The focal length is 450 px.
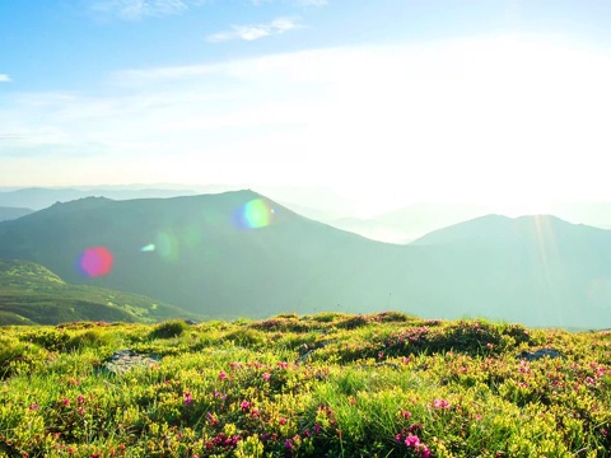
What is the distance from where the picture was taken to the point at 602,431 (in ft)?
19.9

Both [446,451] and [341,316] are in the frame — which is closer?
[446,451]

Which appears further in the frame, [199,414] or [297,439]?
[199,414]

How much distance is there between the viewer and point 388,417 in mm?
5748

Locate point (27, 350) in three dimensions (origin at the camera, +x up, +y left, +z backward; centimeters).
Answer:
(-325, 735, -1240)

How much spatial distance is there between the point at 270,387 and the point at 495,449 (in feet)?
13.2

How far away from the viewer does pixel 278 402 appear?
7064 mm

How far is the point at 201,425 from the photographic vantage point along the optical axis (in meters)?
6.80

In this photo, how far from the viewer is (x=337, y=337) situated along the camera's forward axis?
15.6m

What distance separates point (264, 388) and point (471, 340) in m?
6.94

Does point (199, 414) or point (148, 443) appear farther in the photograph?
point (199, 414)

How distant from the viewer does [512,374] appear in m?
8.50

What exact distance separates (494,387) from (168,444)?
5.67 meters

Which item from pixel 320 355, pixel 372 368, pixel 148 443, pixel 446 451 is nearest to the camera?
pixel 446 451

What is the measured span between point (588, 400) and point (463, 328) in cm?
646

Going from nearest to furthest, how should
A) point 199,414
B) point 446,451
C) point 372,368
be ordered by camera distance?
point 446,451, point 199,414, point 372,368

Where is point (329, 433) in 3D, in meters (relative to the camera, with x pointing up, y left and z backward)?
(-2.66, -0.31, -5.81)

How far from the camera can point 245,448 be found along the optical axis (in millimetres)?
5679

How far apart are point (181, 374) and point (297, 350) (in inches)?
237

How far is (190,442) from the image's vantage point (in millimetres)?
6094

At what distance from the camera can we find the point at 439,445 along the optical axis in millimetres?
5039

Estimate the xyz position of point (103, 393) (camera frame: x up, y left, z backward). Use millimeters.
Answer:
(-2840, 3437, -7917)

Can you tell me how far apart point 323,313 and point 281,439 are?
2128 cm
